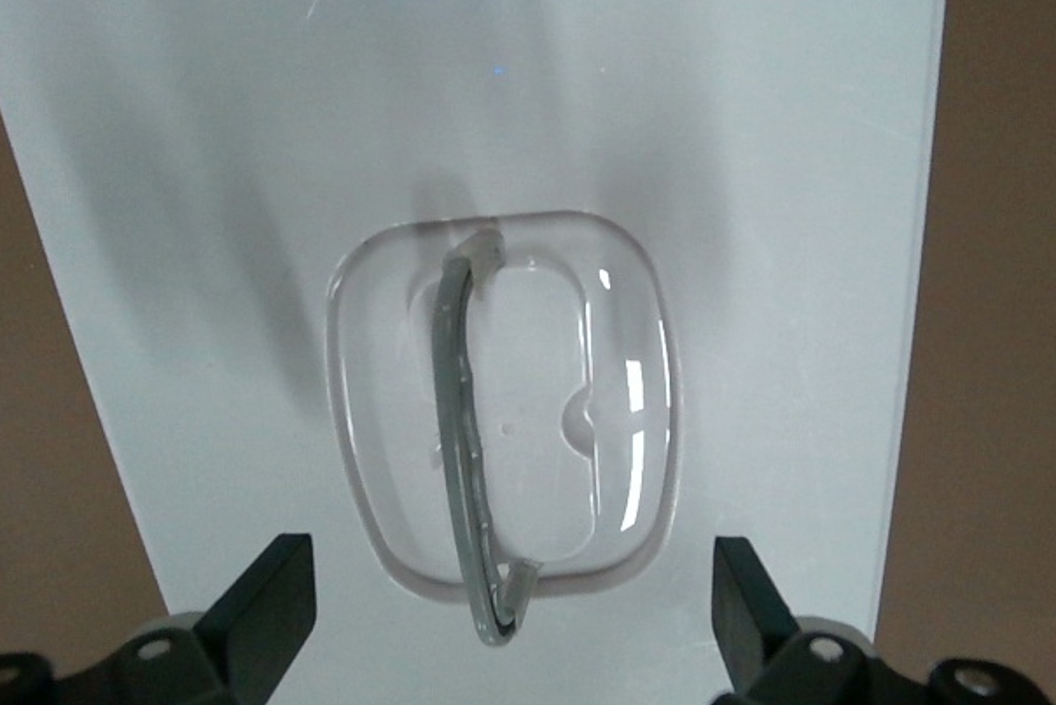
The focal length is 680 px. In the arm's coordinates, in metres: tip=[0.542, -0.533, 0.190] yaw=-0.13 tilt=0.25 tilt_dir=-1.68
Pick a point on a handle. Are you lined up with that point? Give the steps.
Handle: pixel (499, 597)
Where the gripper would land: (520, 485)
Gap right in the image ≈ -0.007 m
Gap up in the image ≈ -0.030 m
Image right, in the arm's axes = (cos(yaw), sin(yaw)) = (cos(-0.13), sin(-0.13)) = (0.992, -0.130)
Image up, in the arm's axes = (-sin(yaw), cos(yaw)) = (0.130, 0.992)
Move = gap right × image right + gap up × image up = -0.007 × (0.992, -0.130) + (-0.030) × (0.130, 0.992) = (-0.011, -0.029) m
Target = tip + move = (0.542, -0.533) + (-0.011, -0.029) = (0.531, -0.562) m
Distance to move = √((-0.011)² + (-0.029)²) = 0.031 m
Lined up (within 0.02 m)? 0.031 ≥ 0.02, so no
